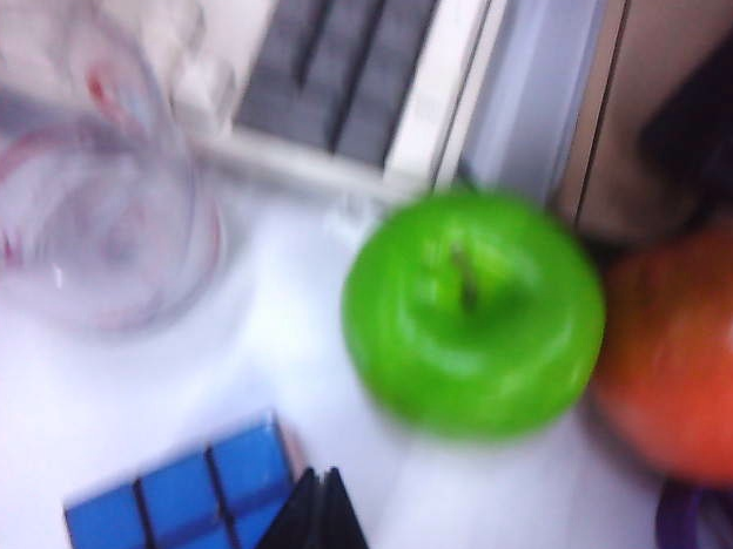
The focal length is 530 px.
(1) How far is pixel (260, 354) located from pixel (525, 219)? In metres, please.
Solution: 0.112 m
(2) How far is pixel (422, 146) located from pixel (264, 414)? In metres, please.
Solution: 0.114 m
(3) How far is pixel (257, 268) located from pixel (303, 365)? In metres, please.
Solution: 0.044 m
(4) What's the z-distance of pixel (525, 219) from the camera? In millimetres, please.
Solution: 153 mm from the camera.
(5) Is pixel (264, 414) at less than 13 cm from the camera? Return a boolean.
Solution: False
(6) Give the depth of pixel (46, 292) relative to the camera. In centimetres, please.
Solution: It's 20.7 cm away.
